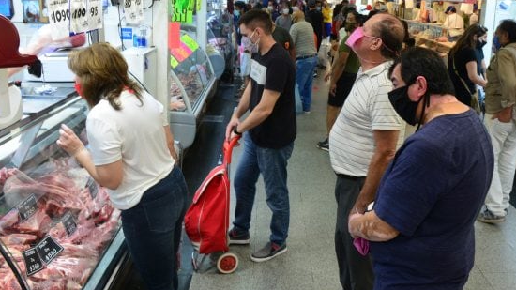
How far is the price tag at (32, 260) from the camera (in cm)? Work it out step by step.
Edges: (25, 250), (37, 272)
True span ≈ 12.1 cm
Apparent span = √((37 - 25)² + (272 - 250)²) = 25 px
Focal length ≈ 480 px
Distance from the camera = focal length · true span / apparent span = 480 · 12.1 / 25 = 232.3 cm
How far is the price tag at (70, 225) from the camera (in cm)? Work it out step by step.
Edges: (69, 211), (69, 235)
True span ≈ 14.1 cm
Apparent span = 235 - 211 = 24 px
Distance from the camera = focal length · true span / apparent span = 480 · 14.1 / 24 = 282.0 cm
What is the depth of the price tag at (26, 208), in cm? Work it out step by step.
Edges: (18, 216), (37, 201)
True span ≈ 12.9 cm
Apparent span = √((37 - 18)² + (216 - 201)²) = 24 px
Distance from the camera = focal length · true span / apparent span = 480 · 12.9 / 24 = 258.0 cm
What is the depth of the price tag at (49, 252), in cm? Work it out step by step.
Edges: (42, 262), (62, 245)
True span ≈ 13.3 cm
Apparent span = √((62 - 42)² + (262 - 245)²) = 26 px
Distance from the camera = focal length · true span / apparent span = 480 · 13.3 / 26 = 245.5 cm
